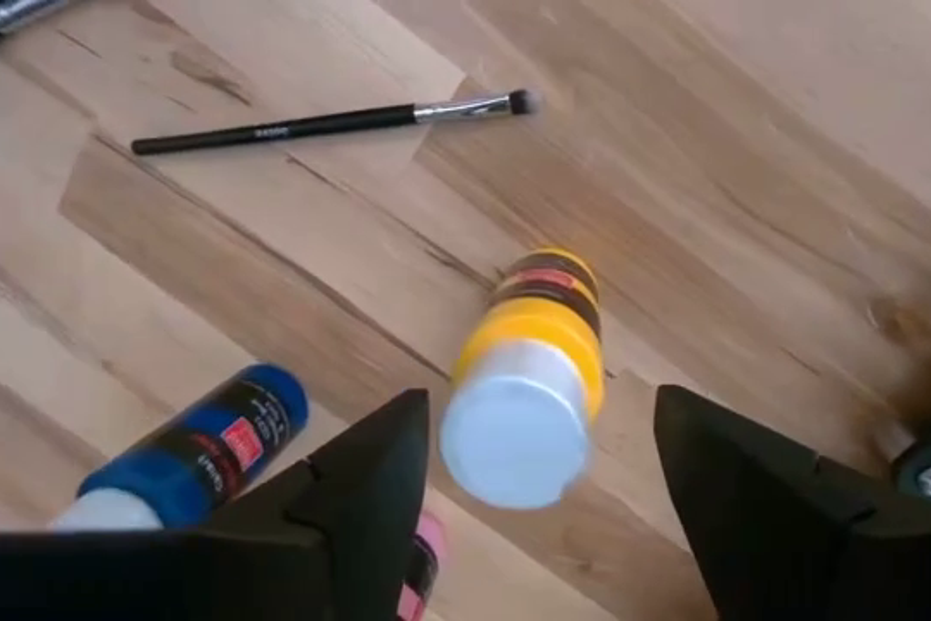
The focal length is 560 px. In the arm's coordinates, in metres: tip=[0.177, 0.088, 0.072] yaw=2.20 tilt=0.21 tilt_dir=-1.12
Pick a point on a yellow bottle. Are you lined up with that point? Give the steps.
Yellow bottle: pixel (528, 375)
Going straight down, the gripper lands at: (551, 406)
Error right in the image ≈ -0.004 m
Error up in the image ≈ 0.010 m
Image right, in the arm's axes = (cos(yaw), sin(yaw)) = (cos(2.20), sin(2.20)) = (-0.589, 0.808)
Image up, in the arm's axes = (-sin(yaw), cos(yaw)) = (-0.808, -0.589)
Move = error right × image right + error up × image up = -0.004 × (-0.589, 0.808) + 0.010 × (-0.808, -0.589) = (-0.006, -0.009) m
Goal = tip + move = (0.177, 0.088) + (-0.006, -0.009) = (0.171, 0.079) m
Length of the move = √((-0.006)² + (-0.009)²) = 0.011 m
Lined up (within 0.02 m)? 0.011 < 0.02, so yes
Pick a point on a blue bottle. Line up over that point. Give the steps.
Blue bottle: pixel (195, 452)
Going straight down, the gripper lands at: (551, 406)
Error right in the image ≈ -0.105 m
Error up in the image ≈ -0.039 m
Image right, in the arm's axes = (cos(yaw), sin(yaw)) = (cos(2.20), sin(2.20)) = (-0.589, 0.808)
Image up, in the arm's axes = (-sin(yaw), cos(yaw)) = (-0.808, -0.589)
Move = error right × image right + error up × image up = -0.105 × (-0.589, 0.808) + (-0.039) × (-0.808, -0.589) = (0.093, -0.062) m
Goal = tip + move = (0.177, 0.088) + (0.093, -0.062) = (0.270, 0.026) m
Length of the move = √(0.093² + (-0.062)²) = 0.112 m
Lined up before moving (within 0.02 m)? 0.112 ≥ 0.02, so no
